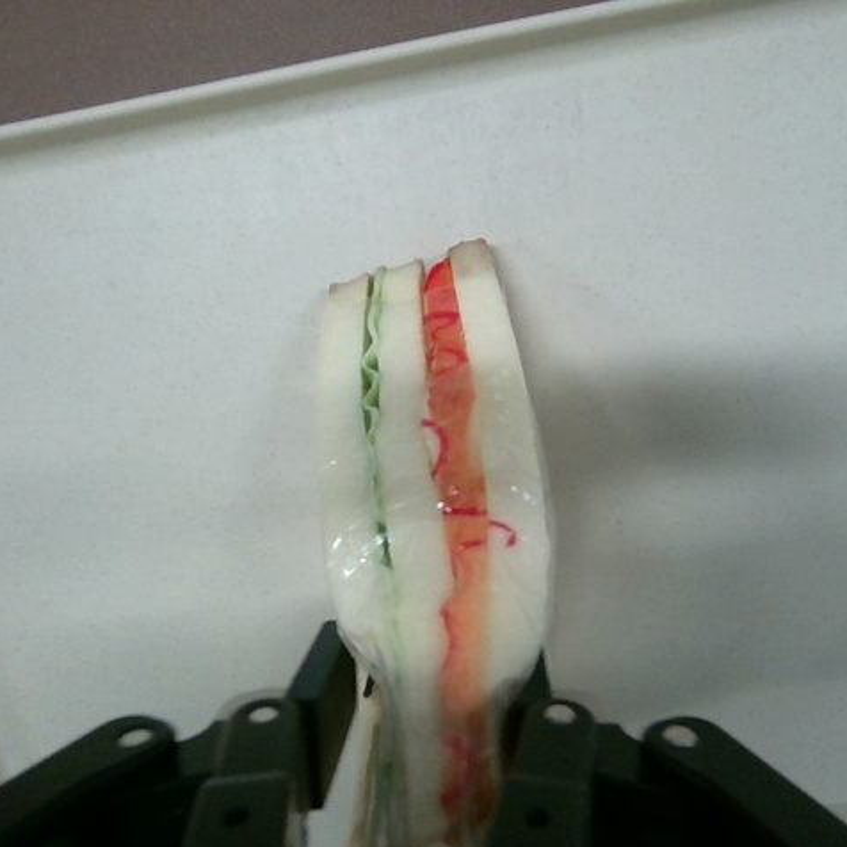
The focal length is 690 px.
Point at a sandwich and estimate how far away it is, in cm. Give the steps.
Location: (431, 536)
Opposite edges: (328, 559), (552, 540)
Apparent size = sqrt((552 - 328)**2 + (559 - 540)**2) = 225 px
True size ~ 4.4 cm
Depth = focal length * true size / apparent size = 690 * 4.4 / 225 = 13.5 cm
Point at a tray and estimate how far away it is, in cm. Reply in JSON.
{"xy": [801, 321], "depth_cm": 19.5}
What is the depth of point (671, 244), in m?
0.19
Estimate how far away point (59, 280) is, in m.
0.20
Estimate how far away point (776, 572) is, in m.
0.21
